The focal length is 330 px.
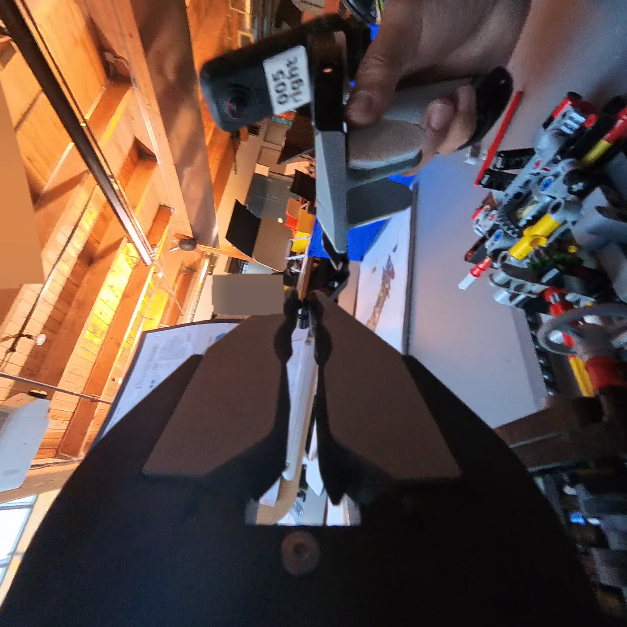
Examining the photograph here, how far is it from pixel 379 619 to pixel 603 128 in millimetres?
187

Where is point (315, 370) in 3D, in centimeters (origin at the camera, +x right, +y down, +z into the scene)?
(0.4, 9.3, 51.8)

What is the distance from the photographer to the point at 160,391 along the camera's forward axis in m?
0.08

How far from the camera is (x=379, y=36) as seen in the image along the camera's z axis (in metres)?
0.18

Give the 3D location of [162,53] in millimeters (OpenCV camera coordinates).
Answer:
(-1770, -3013, 3901)

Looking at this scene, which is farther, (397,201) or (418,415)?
(397,201)

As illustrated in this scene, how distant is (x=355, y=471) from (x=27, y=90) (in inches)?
174.86

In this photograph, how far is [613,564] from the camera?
0.289 ft

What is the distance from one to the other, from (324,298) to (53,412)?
18.671 ft

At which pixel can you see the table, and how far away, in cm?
[463, 335], 23.8 cm

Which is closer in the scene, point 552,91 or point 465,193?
point 552,91

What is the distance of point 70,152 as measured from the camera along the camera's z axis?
3.69 m

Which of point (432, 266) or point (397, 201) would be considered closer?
point (397, 201)

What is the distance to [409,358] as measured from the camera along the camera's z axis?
0.10m

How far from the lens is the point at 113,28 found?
146.54 inches

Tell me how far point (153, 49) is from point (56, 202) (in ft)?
6.93

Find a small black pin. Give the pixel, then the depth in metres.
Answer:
(302,316), 0.132 metres

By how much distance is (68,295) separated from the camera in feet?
13.79

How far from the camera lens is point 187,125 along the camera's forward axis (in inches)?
187.90
